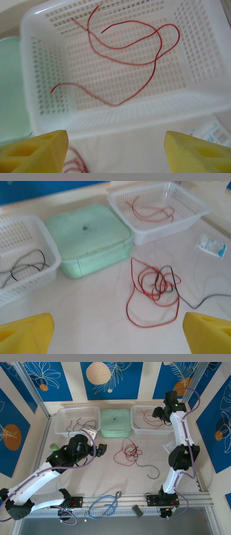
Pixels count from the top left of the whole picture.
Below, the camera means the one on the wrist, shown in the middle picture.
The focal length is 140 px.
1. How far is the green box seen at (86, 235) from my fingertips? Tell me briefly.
Roughly 15.4 inches.
